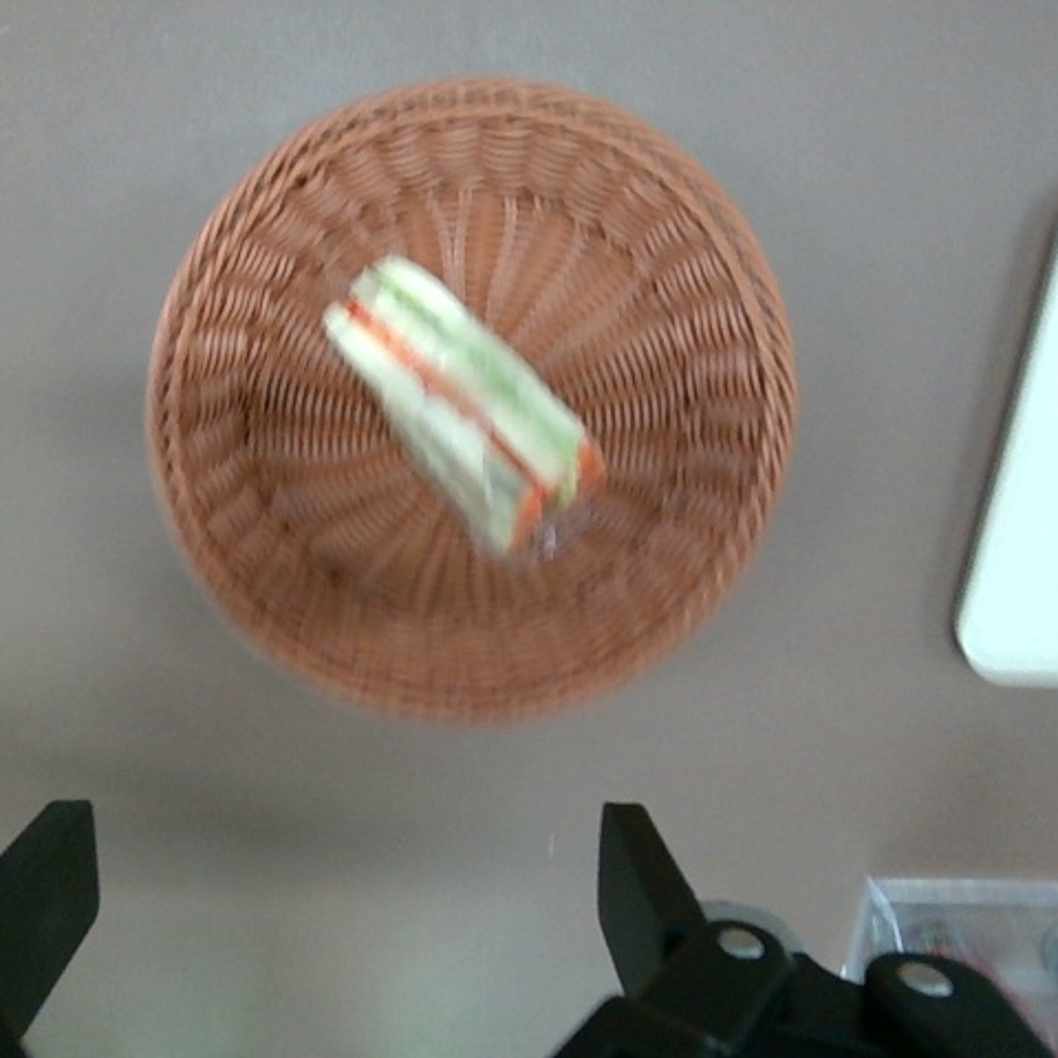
I'm curious how wide the reddish-brown wicker basket at (560, 214) is. Roughly is fine.
=> Approximately 29 centimetres.
